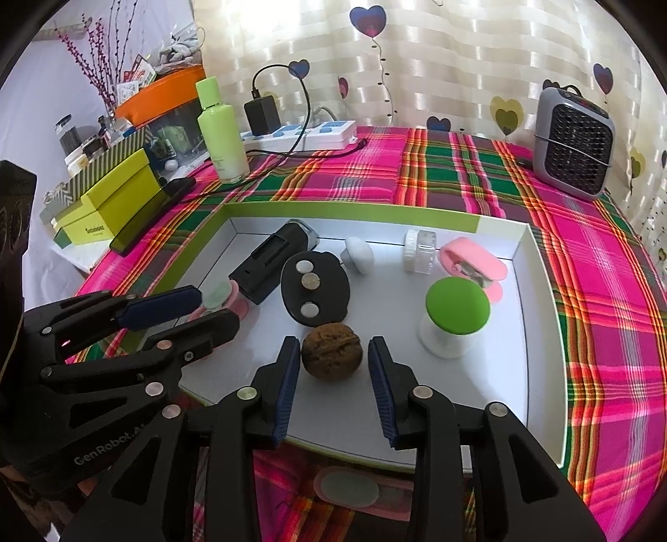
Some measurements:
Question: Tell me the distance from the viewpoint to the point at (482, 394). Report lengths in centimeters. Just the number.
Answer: 10.7

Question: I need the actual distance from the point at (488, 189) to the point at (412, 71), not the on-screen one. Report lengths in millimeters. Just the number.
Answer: 273

